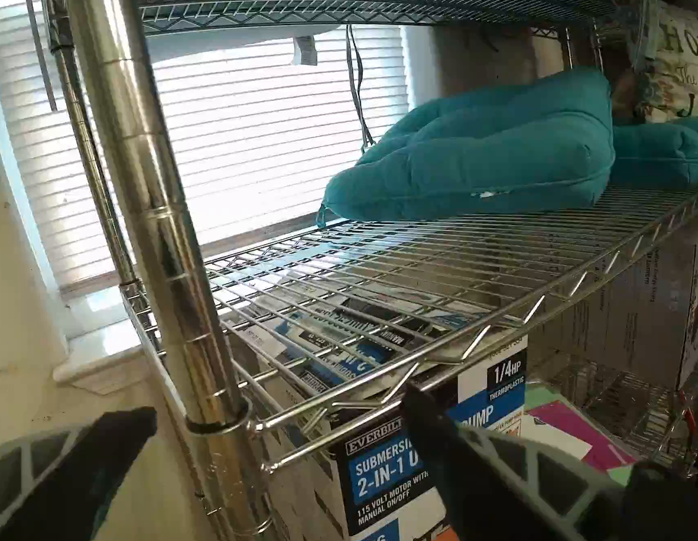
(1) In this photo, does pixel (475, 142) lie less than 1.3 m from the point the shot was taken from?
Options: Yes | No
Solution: Yes
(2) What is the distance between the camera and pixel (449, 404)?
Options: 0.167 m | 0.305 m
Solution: 0.305 m
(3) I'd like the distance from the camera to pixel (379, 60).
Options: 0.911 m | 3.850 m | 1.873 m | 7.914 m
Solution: 0.911 m
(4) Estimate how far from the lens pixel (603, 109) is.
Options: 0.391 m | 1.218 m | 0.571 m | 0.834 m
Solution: 0.571 m
